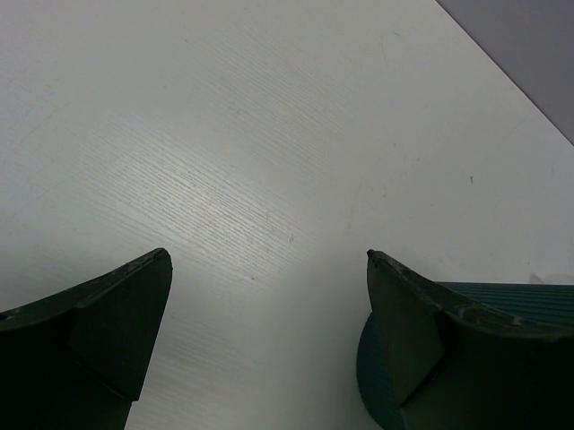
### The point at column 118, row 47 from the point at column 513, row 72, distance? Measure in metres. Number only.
0.488

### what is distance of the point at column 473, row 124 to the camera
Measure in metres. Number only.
0.442

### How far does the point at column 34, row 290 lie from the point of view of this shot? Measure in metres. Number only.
0.247

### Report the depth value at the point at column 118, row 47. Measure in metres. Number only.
0.279

